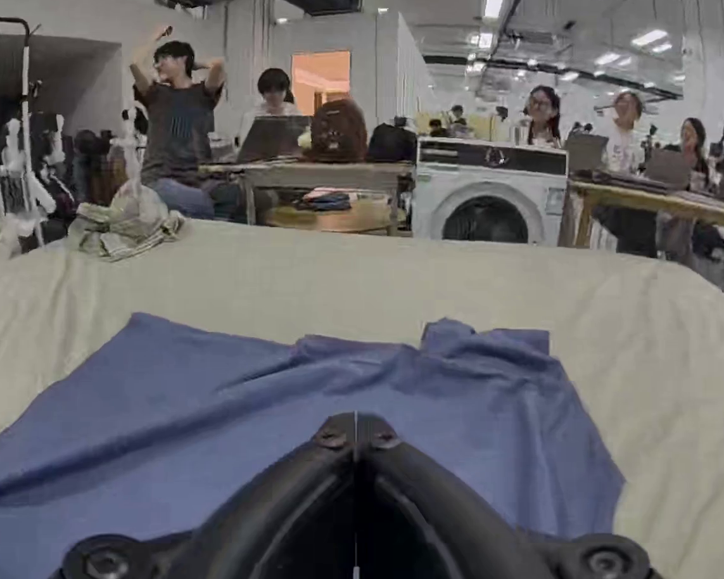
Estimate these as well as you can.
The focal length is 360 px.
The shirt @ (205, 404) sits 14.2 inches from the camera.
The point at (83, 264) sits 28.3 inches from the camera.
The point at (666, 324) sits 20.3 inches from the camera.
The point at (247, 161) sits 59.5 inches from the camera.
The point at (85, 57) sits 133.0 inches from the camera.
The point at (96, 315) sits 20.4 inches from the camera.
